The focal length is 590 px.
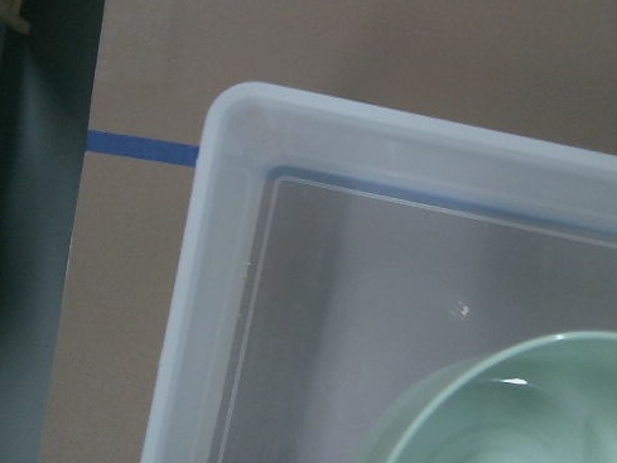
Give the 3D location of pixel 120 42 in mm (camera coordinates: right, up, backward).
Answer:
(-88, 88, -274)

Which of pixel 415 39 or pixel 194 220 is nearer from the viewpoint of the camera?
pixel 194 220

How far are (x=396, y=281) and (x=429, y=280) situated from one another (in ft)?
0.05

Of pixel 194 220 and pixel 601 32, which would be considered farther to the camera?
pixel 601 32

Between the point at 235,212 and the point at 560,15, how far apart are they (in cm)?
17.7

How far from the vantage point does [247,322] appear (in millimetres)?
273

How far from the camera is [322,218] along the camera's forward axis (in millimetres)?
273

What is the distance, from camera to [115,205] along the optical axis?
0.27m

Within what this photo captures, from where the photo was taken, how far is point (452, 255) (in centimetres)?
27.2

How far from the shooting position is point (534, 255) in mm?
272

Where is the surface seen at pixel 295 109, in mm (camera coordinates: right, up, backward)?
(-4, 37, -177)

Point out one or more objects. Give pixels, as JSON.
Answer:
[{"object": "box", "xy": [226, 314]}, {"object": "mint-green bowl", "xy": [526, 447]}]

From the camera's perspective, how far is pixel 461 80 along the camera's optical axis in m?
0.27

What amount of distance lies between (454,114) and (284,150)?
8.2cm

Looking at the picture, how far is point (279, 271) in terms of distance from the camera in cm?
27.3

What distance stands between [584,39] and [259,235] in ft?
0.57

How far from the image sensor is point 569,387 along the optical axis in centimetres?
22.8
